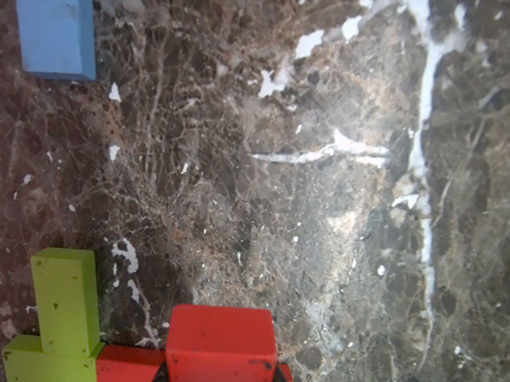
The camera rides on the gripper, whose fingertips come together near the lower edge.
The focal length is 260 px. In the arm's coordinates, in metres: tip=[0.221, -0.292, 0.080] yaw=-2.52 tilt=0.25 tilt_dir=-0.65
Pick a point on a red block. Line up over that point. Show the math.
Red block: pixel (216, 329)
Where the gripper would land: (218, 372)
Error right in the picture: about 0.001 m
Error up in the picture: about 0.025 m
Picture right, in the arm's axes = (cos(yaw), sin(yaw)) = (cos(-2.52), sin(-2.52)) = (-0.813, -0.582)
Picture up, in the arm's axes = (-sin(yaw), cos(yaw)) = (0.582, -0.813)
Move = error right * picture right + error up * picture up = 0.001 * (-0.813, -0.582) + 0.025 * (0.582, -0.813) = (0.014, -0.021) m
Goal = tip + move = (0.221, -0.292) + (0.014, -0.021) = (0.235, -0.313) m
Distance to move = sqrt(0.014^2 + (-0.021)^2) = 0.025 m
Already lined up (within 0.02 m)? 0.025 >= 0.02, so no
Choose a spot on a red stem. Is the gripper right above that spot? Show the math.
Red stem: pixel (126, 374)
Where the gripper would land: (218, 372)
Error right in the picture: about -0.062 m
Error up in the picture: about -0.050 m
Picture right, in the arm's axes = (cos(yaw), sin(yaw)) = (cos(-2.52), sin(-2.52)) = (-0.813, -0.582)
Picture up, in the arm's axes = (-sin(yaw), cos(yaw)) = (0.582, -0.813)
Move = error right * picture right + error up * picture up = -0.062 * (-0.813, -0.582) + (-0.050) * (0.582, -0.813) = (0.021, 0.077) m
Goal = tip + move = (0.221, -0.292) + (0.021, 0.077) = (0.242, -0.215) m
Distance to move = sqrt(0.021^2 + 0.077^2) = 0.080 m
Lined up (within 0.02 m)? 0.080 >= 0.02, so no
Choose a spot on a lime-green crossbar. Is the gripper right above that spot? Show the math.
Lime-green crossbar: pixel (67, 297)
Where the gripper would land: (218, 372)
Error right in the picture: about -0.092 m
Error up in the picture: about -0.002 m
Picture right, in the arm's axes = (cos(yaw), sin(yaw)) = (cos(-2.52), sin(-2.52)) = (-0.813, -0.582)
Picture up, in the arm's axes = (-sin(yaw), cos(yaw)) = (0.582, -0.813)
Move = error right * picture right + error up * picture up = -0.092 * (-0.813, -0.582) + (-0.002) * (0.582, -0.813) = (0.074, 0.055) m
Goal = tip + move = (0.221, -0.292) + (0.074, 0.055) = (0.295, -0.237) m
Distance to move = sqrt(0.074^2 + 0.055^2) = 0.092 m
Lined up (within 0.02 m)? 0.092 >= 0.02, so no
